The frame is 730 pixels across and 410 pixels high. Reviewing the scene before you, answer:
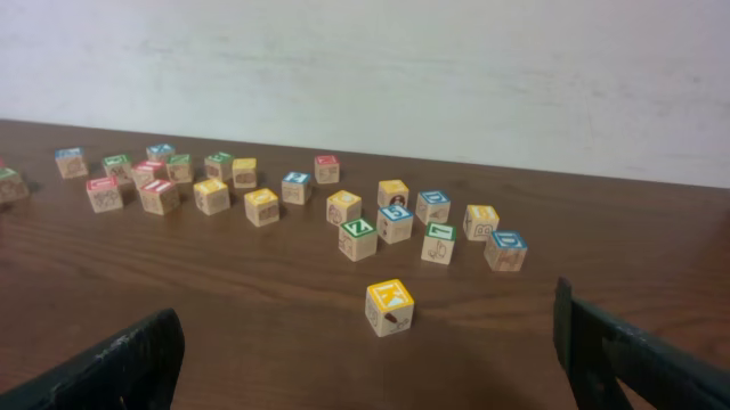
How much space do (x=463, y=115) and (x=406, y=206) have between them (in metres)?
0.197

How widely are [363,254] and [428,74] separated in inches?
12.36

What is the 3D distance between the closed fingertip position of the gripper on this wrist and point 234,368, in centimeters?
21.8

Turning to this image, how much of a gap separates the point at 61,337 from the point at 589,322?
1.173ft

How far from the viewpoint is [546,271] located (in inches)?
15.23

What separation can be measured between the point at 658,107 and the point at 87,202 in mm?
790

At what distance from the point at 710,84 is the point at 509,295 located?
1.513 feet

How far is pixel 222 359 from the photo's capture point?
0.909 feet

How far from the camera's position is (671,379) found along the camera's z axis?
2.40 inches

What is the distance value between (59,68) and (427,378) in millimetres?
745

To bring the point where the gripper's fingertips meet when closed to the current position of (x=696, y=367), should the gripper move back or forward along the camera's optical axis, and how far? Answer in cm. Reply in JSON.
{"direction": "back", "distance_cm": 3.4}

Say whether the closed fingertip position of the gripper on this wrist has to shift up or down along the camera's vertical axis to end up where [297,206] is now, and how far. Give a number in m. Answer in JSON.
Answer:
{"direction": "up", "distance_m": 0.030}

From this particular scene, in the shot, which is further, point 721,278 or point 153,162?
point 153,162

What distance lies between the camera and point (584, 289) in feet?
1.194

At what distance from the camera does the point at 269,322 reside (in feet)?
1.014

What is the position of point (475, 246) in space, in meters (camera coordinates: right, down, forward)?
(0.128, 0.049, 0.417)

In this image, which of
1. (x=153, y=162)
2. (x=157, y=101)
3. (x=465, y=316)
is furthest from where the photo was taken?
(x=157, y=101)

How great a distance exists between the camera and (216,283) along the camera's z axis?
345mm

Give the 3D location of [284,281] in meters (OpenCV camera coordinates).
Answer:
(-0.073, 0.075, 0.352)

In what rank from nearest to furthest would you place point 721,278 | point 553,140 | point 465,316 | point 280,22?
point 465,316 < point 721,278 < point 280,22 < point 553,140

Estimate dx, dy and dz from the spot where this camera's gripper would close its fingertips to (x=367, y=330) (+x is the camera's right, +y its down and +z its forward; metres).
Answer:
(0.006, 0.071, 0.213)

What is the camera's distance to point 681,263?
41.0 centimetres

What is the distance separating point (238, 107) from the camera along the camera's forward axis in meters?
0.613

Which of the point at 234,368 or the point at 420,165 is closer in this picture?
the point at 234,368

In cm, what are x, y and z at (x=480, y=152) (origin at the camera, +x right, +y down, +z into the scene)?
(19.5, -8.4, 60.4)

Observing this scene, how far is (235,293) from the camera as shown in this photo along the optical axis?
33.5cm
